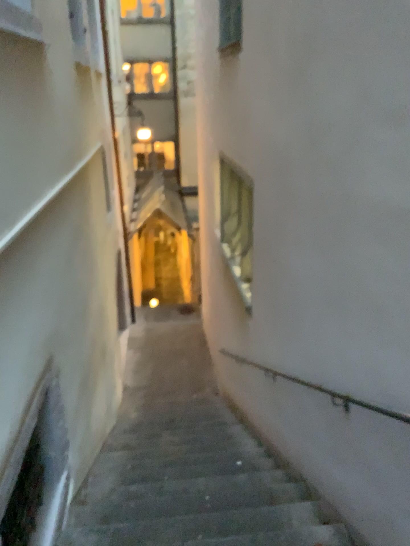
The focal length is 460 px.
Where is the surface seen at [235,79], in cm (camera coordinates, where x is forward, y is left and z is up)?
(461, -31, 188)

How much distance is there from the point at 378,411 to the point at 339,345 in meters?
0.47

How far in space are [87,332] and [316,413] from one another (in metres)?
2.11

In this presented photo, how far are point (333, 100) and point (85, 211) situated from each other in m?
2.65

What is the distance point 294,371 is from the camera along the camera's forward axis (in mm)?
3348

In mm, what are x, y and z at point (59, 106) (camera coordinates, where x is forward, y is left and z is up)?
(3418, 1065, 1185)

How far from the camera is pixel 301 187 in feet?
9.61

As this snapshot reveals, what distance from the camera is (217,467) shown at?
12.6 feet

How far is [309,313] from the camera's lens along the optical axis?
2.94 metres

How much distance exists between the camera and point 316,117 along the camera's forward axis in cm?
256

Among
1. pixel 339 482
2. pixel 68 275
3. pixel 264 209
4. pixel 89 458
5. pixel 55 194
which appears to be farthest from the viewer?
pixel 89 458

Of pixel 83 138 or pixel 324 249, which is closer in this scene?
pixel 324 249

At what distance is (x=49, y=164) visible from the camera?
3.03m

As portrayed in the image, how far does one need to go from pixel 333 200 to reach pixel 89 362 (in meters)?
2.66

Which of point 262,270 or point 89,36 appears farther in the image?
point 89,36

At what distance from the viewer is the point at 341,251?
2.35 m

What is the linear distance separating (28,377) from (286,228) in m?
1.96

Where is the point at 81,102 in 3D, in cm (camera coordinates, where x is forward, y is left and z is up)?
(438, 116, 156)

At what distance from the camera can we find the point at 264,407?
168 inches

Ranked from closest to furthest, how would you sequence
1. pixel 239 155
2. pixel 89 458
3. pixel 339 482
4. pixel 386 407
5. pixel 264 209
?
pixel 386 407, pixel 339 482, pixel 264 209, pixel 89 458, pixel 239 155

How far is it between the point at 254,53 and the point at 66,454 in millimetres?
3378

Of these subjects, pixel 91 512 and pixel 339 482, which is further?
pixel 91 512

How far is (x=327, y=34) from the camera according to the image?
2332mm
